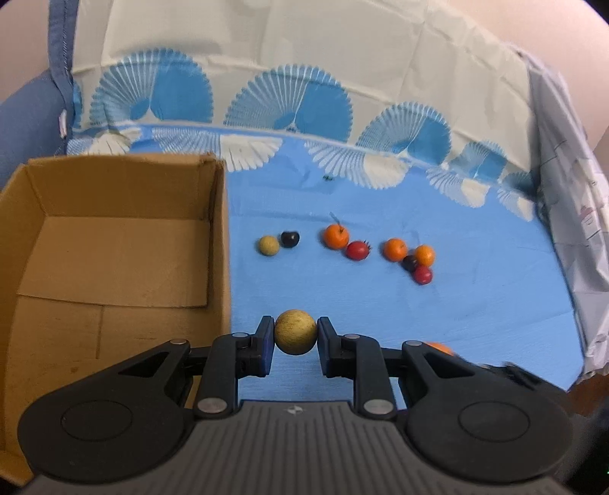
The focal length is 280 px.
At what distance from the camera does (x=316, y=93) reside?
0.511 metres

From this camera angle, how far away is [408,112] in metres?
0.565

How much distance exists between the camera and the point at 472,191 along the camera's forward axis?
0.652 m

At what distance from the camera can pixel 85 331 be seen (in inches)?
9.28

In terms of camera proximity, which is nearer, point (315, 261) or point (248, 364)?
point (248, 364)

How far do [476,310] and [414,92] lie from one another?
0.486 meters

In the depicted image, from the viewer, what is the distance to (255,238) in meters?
0.403

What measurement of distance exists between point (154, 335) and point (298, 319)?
8.06 inches

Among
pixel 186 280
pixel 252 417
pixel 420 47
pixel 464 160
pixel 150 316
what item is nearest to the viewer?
pixel 252 417

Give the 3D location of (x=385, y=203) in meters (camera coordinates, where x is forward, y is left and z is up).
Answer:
(0.519, -0.169, 0.097)

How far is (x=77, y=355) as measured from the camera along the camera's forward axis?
217 millimetres

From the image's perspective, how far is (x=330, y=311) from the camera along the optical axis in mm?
362

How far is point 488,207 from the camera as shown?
2.087 feet

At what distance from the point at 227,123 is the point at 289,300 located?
0.386 meters

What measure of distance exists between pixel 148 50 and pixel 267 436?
0.586 meters

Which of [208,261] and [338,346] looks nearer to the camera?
[338,346]

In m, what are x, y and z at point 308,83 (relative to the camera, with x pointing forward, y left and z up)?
(0.493, -0.023, 0.343)

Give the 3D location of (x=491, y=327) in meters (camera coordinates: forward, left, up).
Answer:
(0.401, -0.343, -0.128)

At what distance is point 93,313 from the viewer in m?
0.250

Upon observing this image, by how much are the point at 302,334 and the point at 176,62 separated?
20.94 inches

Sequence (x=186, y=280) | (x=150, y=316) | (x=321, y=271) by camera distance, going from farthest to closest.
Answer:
(x=321, y=271) > (x=186, y=280) > (x=150, y=316)

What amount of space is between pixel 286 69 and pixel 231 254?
1.232ft

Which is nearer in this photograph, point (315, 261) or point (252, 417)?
point (252, 417)
